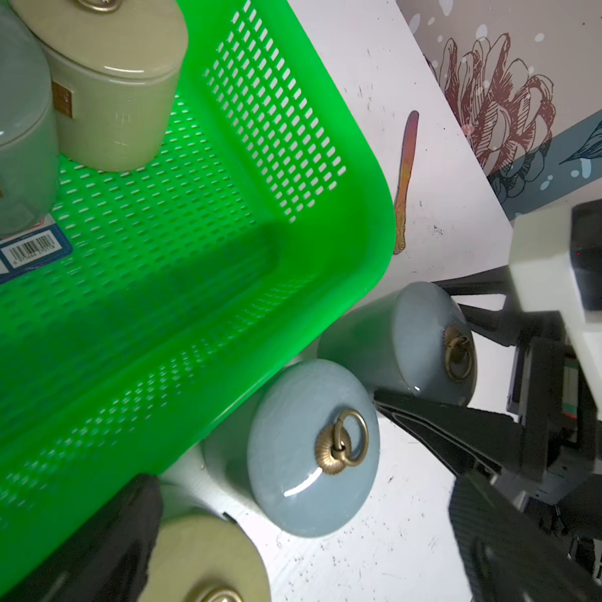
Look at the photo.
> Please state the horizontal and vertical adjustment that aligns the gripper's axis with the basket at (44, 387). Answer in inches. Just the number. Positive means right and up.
[-5.7, -1.5]
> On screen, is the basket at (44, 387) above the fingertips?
yes
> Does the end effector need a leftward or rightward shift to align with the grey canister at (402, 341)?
right
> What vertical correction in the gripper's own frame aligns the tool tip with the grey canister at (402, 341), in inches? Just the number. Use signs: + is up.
-0.9
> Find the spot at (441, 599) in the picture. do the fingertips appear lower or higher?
higher
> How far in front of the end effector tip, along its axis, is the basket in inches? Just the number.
3.3
